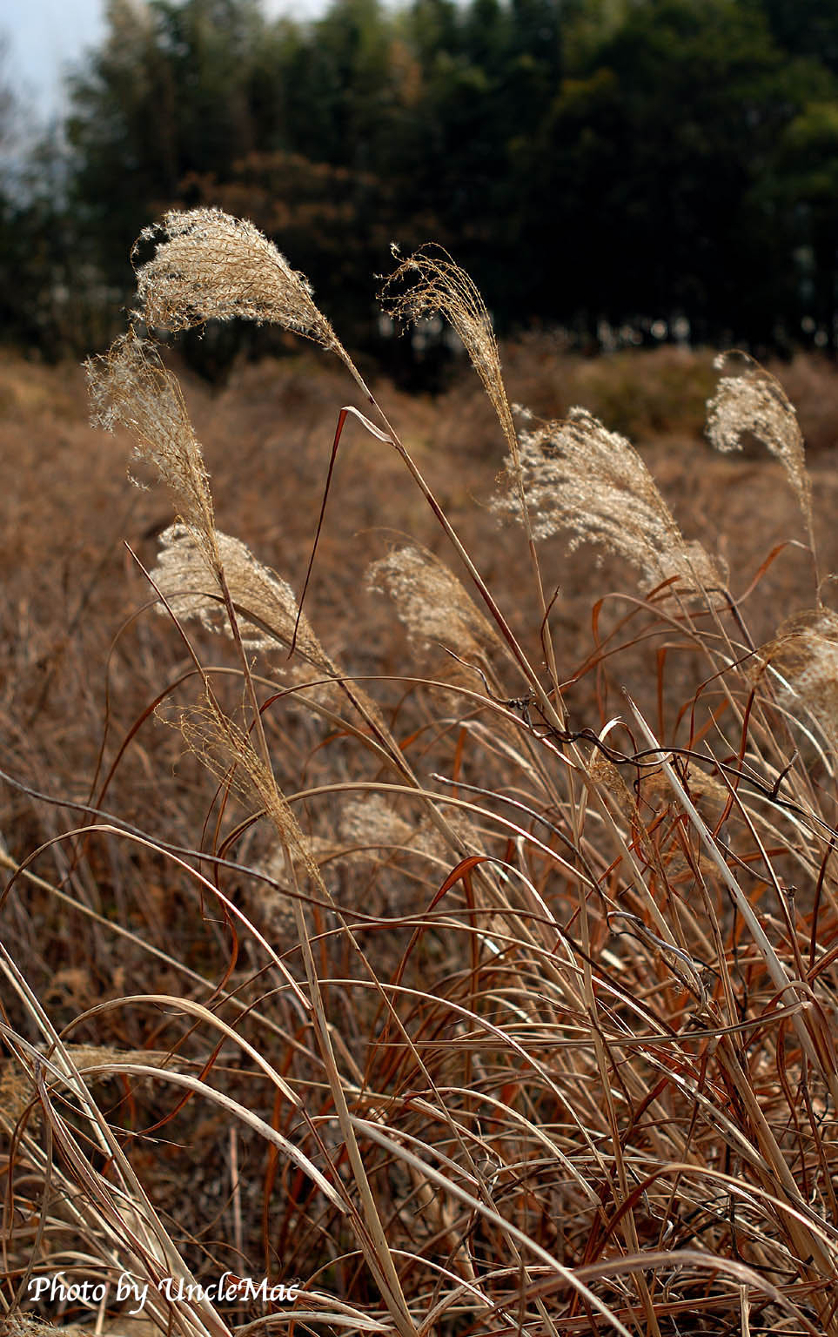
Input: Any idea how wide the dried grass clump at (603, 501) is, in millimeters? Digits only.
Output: 117
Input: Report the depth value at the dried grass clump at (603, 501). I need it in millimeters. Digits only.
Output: 1260
